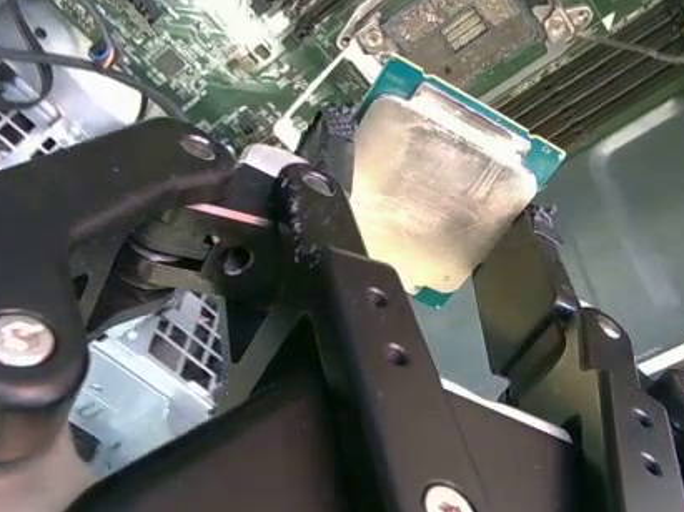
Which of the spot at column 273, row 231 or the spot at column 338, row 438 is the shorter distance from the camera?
the spot at column 338, row 438
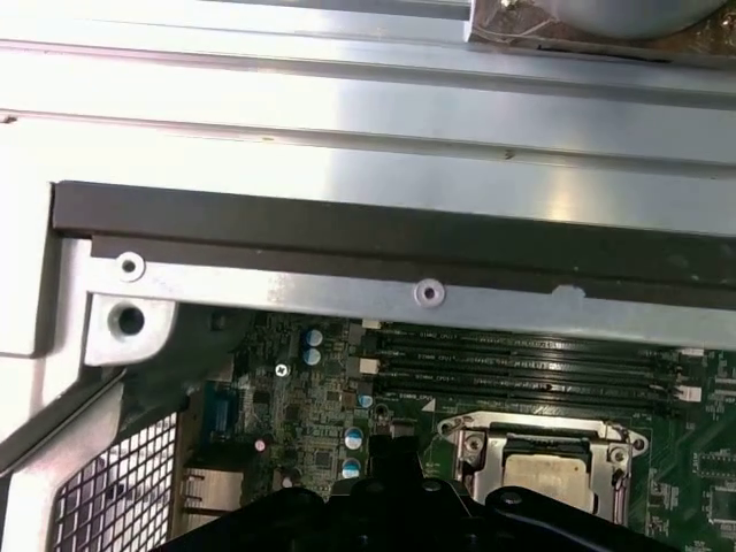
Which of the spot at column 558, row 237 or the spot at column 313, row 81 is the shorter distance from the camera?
the spot at column 558, row 237
